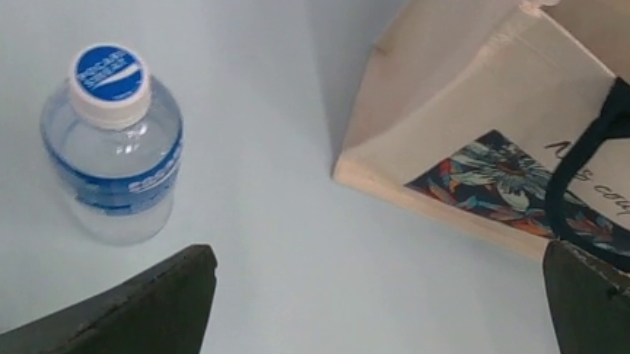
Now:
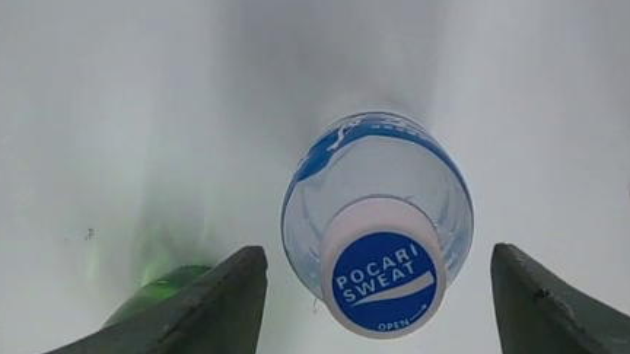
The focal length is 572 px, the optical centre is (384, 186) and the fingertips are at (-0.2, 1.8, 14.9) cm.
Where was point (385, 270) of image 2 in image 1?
[107, 65]
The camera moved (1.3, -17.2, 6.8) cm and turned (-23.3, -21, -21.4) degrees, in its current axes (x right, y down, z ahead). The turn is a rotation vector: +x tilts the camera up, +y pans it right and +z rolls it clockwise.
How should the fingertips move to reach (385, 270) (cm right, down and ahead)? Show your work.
Same point in image 1: (107, 65)
Lens distortion: small
Without the rotation = (107, 65) rotated by (23.3, 21, 21.4) degrees = (417, -260)
Parallax in y = -260 - 270 = -530 px
Pixels from centre = -260 - 186 = -446 px
Depth = (focal length * move down - pixels from centre * move ahead) / parallax = (572 * (-17.2) - (-446) * 6.8) / (-530) = (-9838.4 - (-3032.8)) / (-530) = -6805.6 / (-530) = 12.8 cm
Right of the camera = (x - centre x) * depth / focal length = (385 - 384) * 12.8 / 572 = 0.0 cm
Down from the camera = (y - centre y) * depth / focal length = (270 - 186) * 12.8 / 572 = 1.9 cm
Offset = (right, down, depth) - fingertips = (0.0, 1.9, 12.8) - (-0.2, 1.8, 14.9) = (0.2, 0.1, -2.1) cm
Between the fingers? maybe
